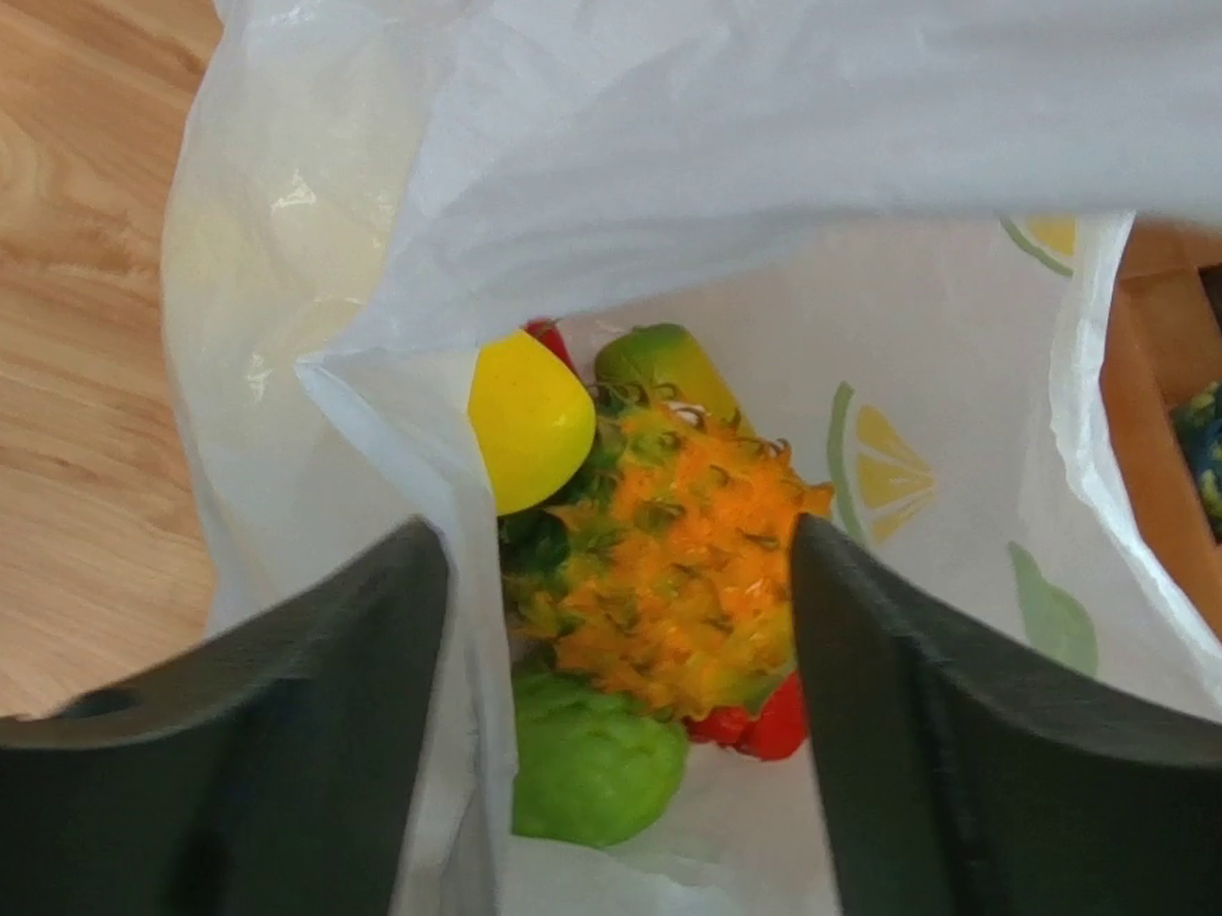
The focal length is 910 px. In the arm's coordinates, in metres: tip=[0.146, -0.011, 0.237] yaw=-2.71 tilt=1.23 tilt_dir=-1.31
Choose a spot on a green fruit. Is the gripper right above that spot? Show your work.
Green fruit: pixel (604, 757)
Going straight down, the gripper lands at: (368, 636)
Error right in the image ≈ 0.070 m
Error up in the image ≈ -0.041 m
Image right, in the arm's axes = (cos(yaw), sin(yaw)) = (cos(-2.71), sin(-2.71)) = (-0.908, -0.418)
Image up, in the arm's axes = (-sin(yaw), cos(yaw)) = (0.418, -0.908)
Move = error right × image right + error up × image up = 0.070 × (-0.908, -0.418) + (-0.041) × (0.418, -0.908) = (-0.081, 0.008) m
Target = tip + move = (0.146, -0.011) + (-0.081, 0.008) = (0.065, -0.003) m
Distance to move = √((-0.081)² + 0.008²) = 0.081 m
Lined up (within 0.02 m)? 0.081 ≥ 0.02, so no
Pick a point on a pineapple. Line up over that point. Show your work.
Pineapple: pixel (647, 557)
Going straight down, the gripper lands at: (368, 636)
Error right in the image ≈ 0.056 m
Error up in the image ≈ 0.016 m
Image right, in the arm's axes = (cos(yaw), sin(yaw)) = (cos(-2.71), sin(-2.71)) = (-0.908, -0.418)
Image up, in the arm's axes = (-sin(yaw), cos(yaw)) = (0.418, -0.908)
Move = error right × image right + error up × image up = 0.056 × (-0.908, -0.418) + 0.016 × (0.418, -0.908) = (-0.044, -0.038) m
Target = tip + move = (0.146, -0.011) + (-0.044, -0.038) = (0.102, -0.049) m
Distance to move = √((-0.044)² + (-0.038)²) = 0.058 m
Lined up before moving (within 0.02 m)? 0.058 ≥ 0.02, so no
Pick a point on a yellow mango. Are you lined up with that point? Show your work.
Yellow mango: pixel (529, 394)
Going straight down, the gripper lands at: (368, 636)
Error right in the image ≈ 0.000 m
Error up in the image ≈ 0.041 m
Image right, in the arm's axes = (cos(yaw), sin(yaw)) = (cos(-2.71), sin(-2.71)) = (-0.908, -0.418)
Image up, in the arm's axes = (-sin(yaw), cos(yaw)) = (0.418, -0.908)
Move = error right × image right + error up × image up = 0.000 × (-0.908, -0.418) + 0.041 × (0.418, -0.908) = (0.017, -0.037) m
Target = tip + move = (0.146, -0.011) + (0.017, -0.037) = (0.163, -0.048) m
Distance to move = √(0.017² + (-0.037)²) = 0.041 m
Lined up (within 0.02 m)? 0.041 ≥ 0.02, so no
